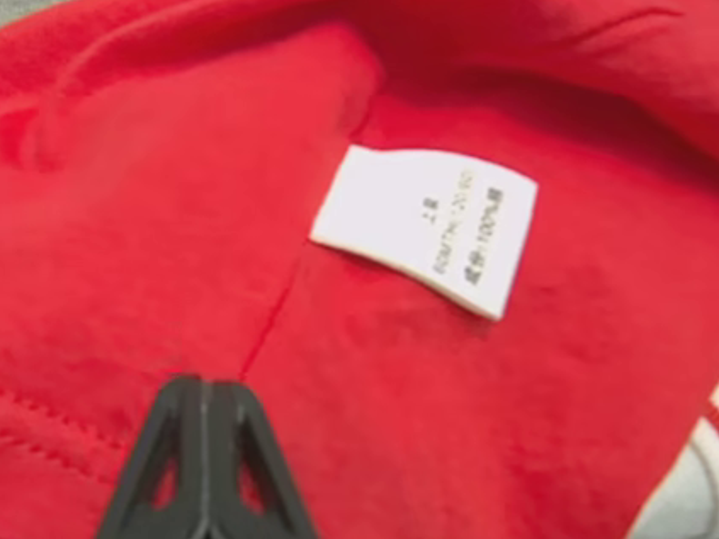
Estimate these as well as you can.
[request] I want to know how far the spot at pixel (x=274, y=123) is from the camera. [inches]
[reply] 5.9 inches
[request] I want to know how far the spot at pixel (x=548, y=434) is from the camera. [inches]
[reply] 5.5 inches
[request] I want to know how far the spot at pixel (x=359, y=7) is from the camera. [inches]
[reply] 6.6 inches
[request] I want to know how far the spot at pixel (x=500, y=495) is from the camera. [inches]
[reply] 5.3 inches
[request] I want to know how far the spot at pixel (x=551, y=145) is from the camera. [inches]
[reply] 6.8 inches
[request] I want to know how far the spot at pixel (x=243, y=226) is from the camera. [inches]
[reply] 5.4 inches
